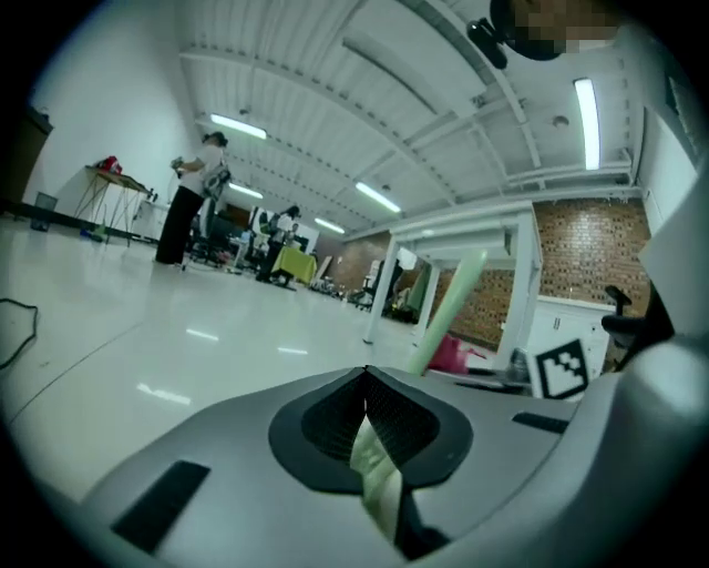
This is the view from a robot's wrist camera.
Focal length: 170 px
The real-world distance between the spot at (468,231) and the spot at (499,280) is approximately 2242 mm.
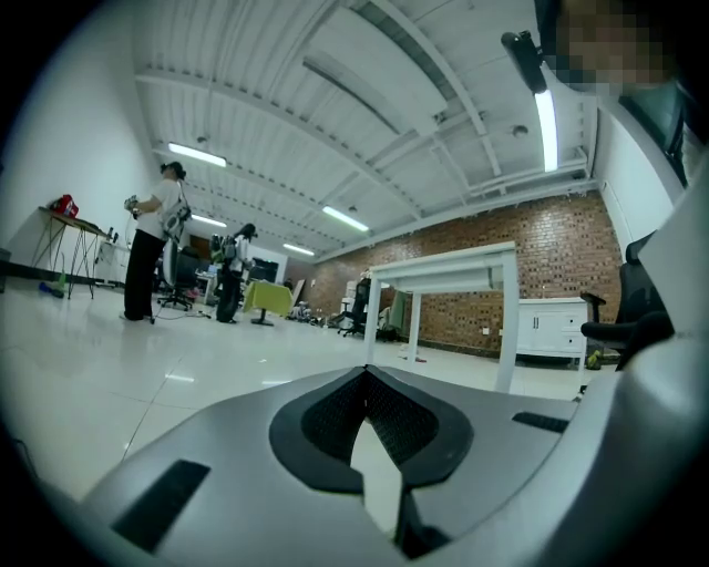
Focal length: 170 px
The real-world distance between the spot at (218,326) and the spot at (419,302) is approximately 2405 mm.
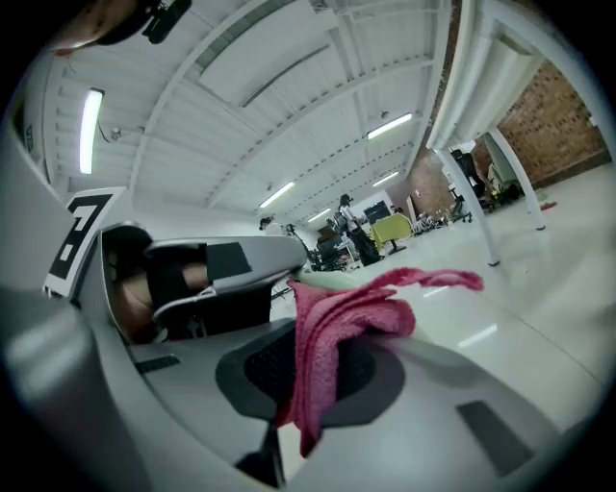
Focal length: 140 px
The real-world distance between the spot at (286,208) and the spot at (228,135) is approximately 3517 mm.
